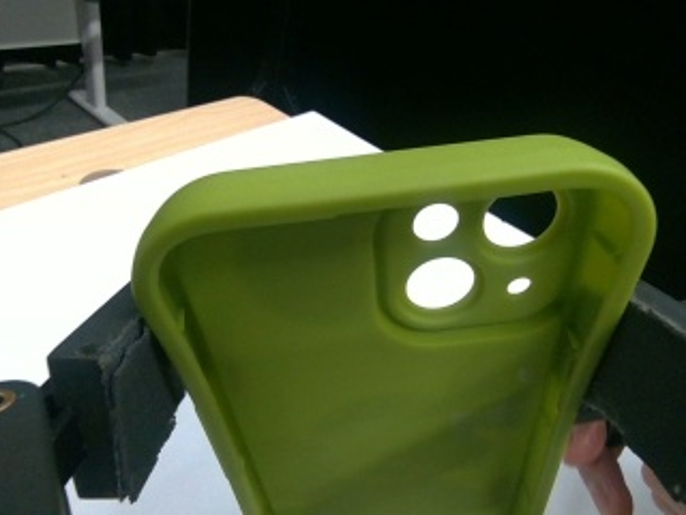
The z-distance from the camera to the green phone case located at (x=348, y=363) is 83 millimetres.
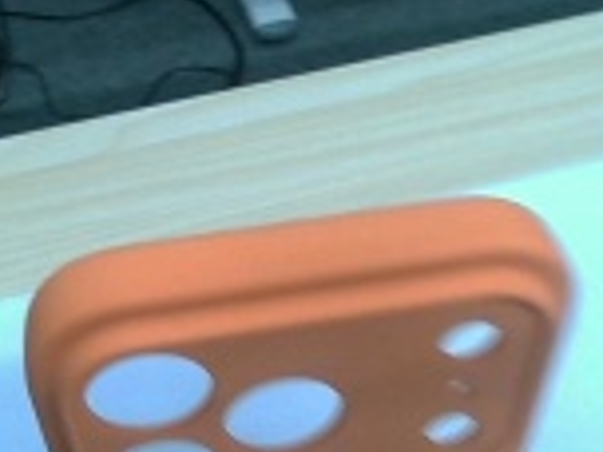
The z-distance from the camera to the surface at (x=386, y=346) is 114 millimetres.
